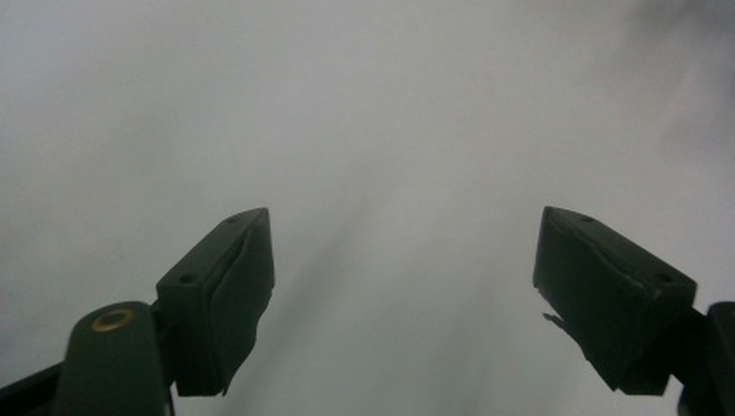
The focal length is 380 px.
Which has the larger depth value, the spot at (151, 210) or the spot at (633, 200)? Answer: The spot at (633, 200) is the farther one.
If you stretched a string from the spot at (151, 210) straight to the spot at (420, 285), how long would it be? Answer: I get 4.6 inches.
Is the spot at (54, 25) further away from the camera than the spot at (255, 221)? Answer: yes
Depth reading at the spot at (335, 97)? Answer: About 7.2 inches from the camera.
Depth to the spot at (420, 285), please. Answer: It's about 6.5 inches away.
Is the spot at (598, 267) more than 4.5 inches from where the picture was taken? Answer: no
